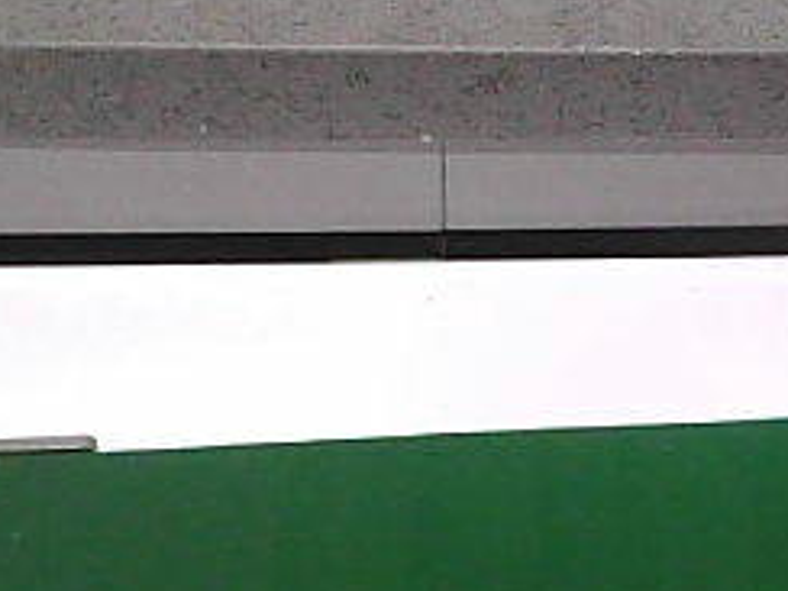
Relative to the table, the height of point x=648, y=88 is 0.08 m.
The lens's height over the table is 0.36 m.
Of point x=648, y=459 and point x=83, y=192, point x=83, y=192 is lower.
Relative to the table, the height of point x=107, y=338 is 0.00 m.
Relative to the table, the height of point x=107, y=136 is 0.06 m.
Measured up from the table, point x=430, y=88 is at 0.08 m.
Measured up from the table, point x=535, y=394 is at 0.00 m.
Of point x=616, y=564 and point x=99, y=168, point x=616, y=564 is higher.
